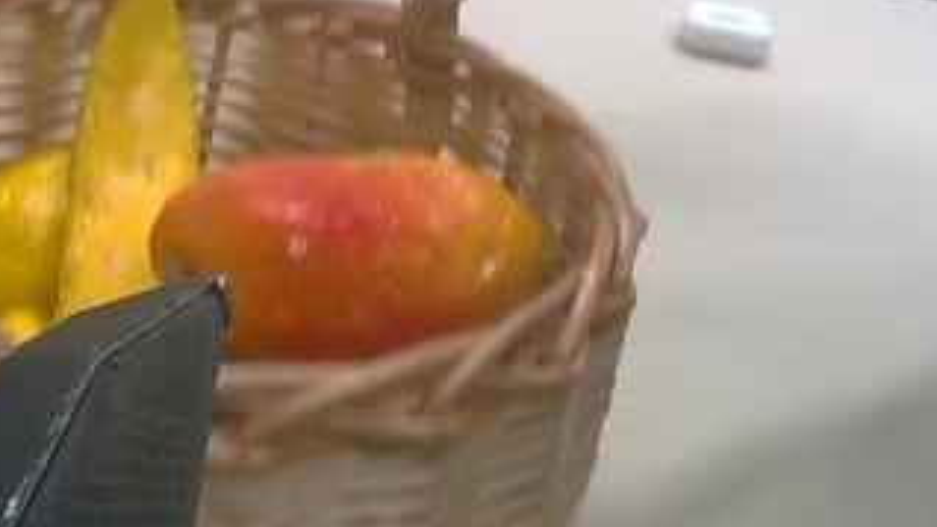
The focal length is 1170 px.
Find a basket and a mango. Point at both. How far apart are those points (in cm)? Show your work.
Basket: pixel (393, 496), depth ≈ 19.9 cm
Mango: pixel (355, 254), depth ≈ 22.3 cm
Gap in the image plane ≈ 4.2 cm
Depth gap = 22.3 − 19.9 = 2.4 cm
Straight-line distance = √(gap in the image plane² + depth gap²) = √(4.2² + 2.4²) = 4.8 cm
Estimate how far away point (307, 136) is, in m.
0.355
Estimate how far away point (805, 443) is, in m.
0.360
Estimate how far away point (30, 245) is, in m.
0.275
